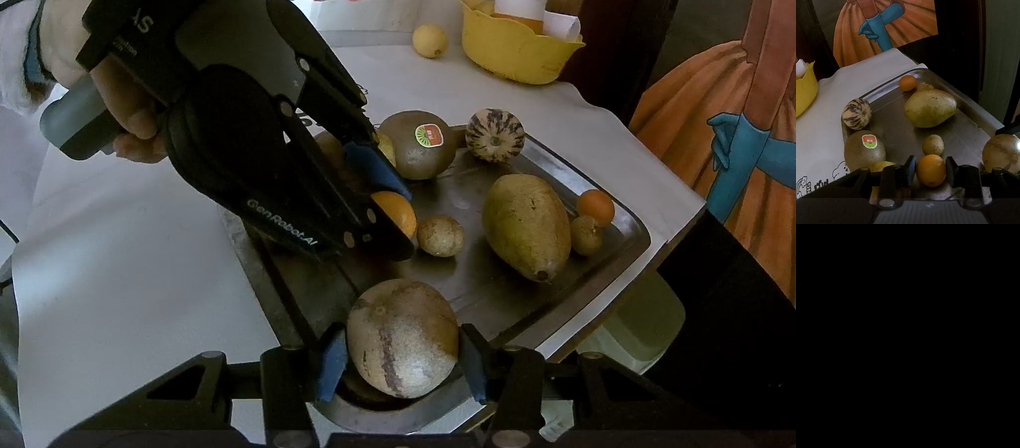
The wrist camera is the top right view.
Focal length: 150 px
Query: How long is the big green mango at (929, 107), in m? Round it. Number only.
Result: 0.07
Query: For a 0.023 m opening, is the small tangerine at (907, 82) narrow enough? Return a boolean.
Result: false
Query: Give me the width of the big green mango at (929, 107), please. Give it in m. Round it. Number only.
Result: 0.05
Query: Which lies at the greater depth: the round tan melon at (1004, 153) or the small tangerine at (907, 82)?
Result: small tangerine
